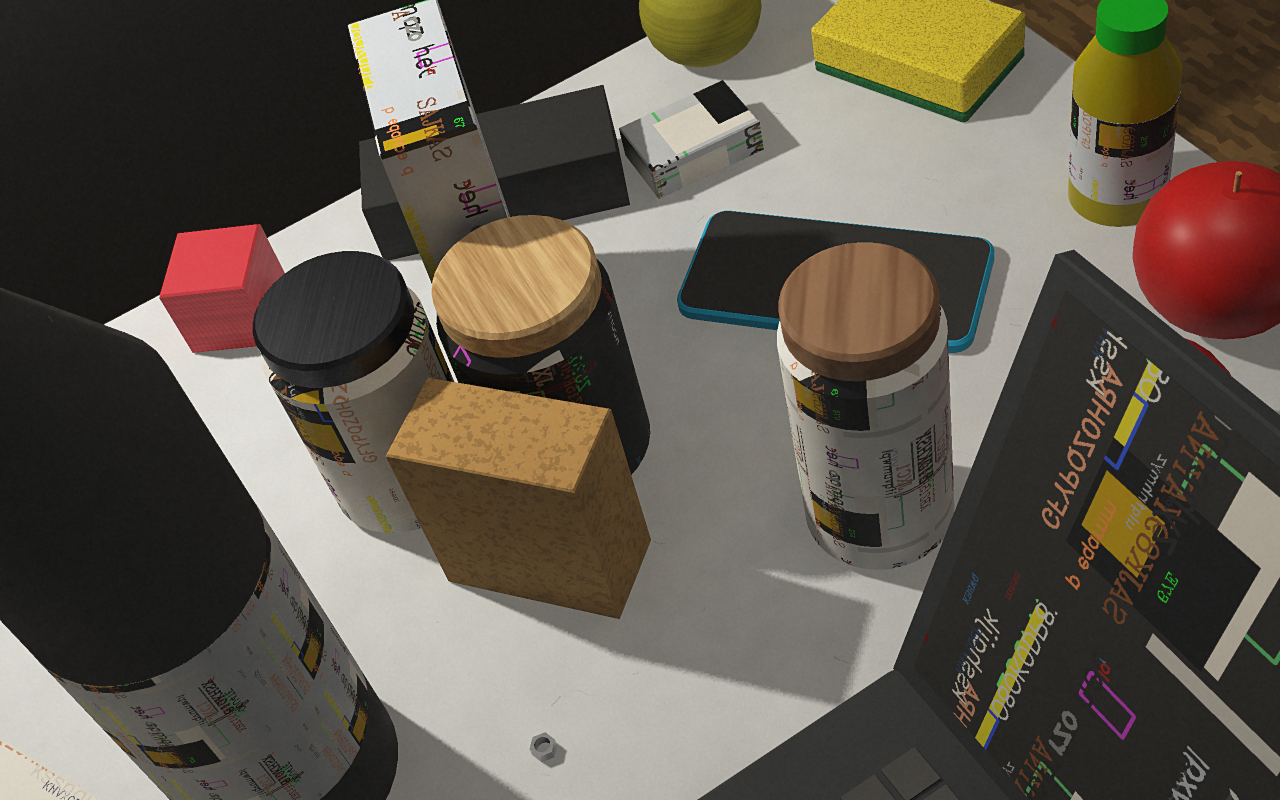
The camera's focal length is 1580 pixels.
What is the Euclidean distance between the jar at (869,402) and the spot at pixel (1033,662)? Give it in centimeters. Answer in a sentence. A straight line from the jar at (869,402) to the spot at pixel (1033,662) would be 10.9 cm long.
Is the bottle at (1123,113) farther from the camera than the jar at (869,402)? yes
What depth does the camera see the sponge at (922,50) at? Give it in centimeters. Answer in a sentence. From the lens, the sponge at (922,50) is about 82.9 cm away.
